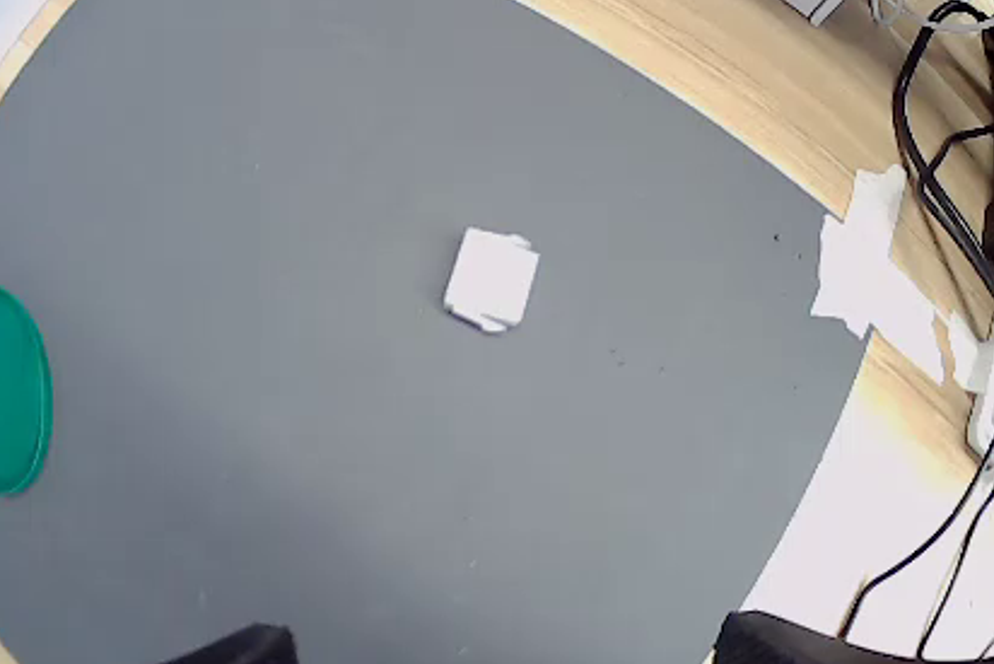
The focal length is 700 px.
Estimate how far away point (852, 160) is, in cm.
25.9
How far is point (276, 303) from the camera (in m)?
0.214
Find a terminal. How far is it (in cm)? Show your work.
Position in the image: (493, 283)
Endpoints: (477, 327), (504, 234)
Apparent size = sqrt((504 - 477)**2 + (327 - 234)**2) = 97 px
True size ~ 3.0 cm
Depth = focal length * true size / apparent size = 700 * 3.0 / 97 = 21.6 cm
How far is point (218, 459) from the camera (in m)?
0.199
